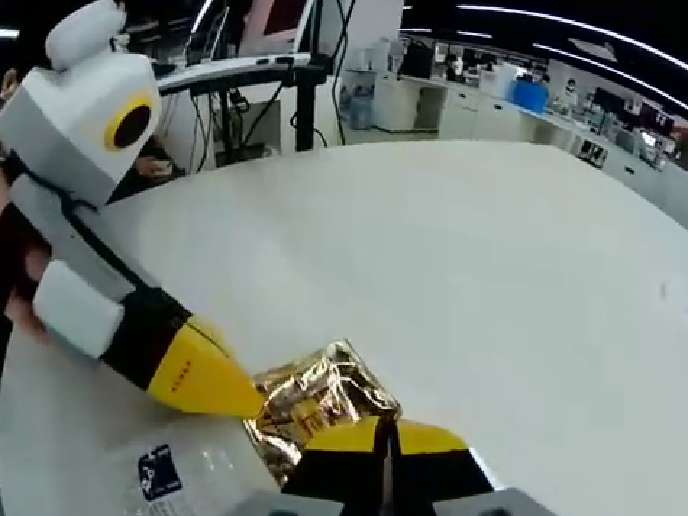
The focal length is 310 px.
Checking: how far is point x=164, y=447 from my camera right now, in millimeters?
99 millimeters

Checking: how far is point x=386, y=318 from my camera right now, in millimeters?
168 millimeters

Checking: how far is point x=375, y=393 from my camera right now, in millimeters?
127 millimeters

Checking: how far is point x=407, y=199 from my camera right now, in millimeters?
293 millimeters

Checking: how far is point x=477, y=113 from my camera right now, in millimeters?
2192 millimeters

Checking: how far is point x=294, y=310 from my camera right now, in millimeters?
170 millimeters

